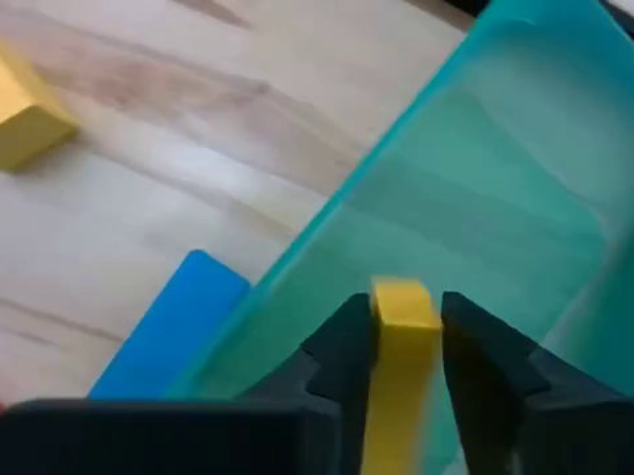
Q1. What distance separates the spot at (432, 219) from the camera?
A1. 18.1 centimetres

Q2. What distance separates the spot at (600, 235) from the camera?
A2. 18.6 centimetres

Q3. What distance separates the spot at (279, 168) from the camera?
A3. 17.5 centimetres

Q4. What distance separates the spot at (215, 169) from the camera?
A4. 17.4 centimetres

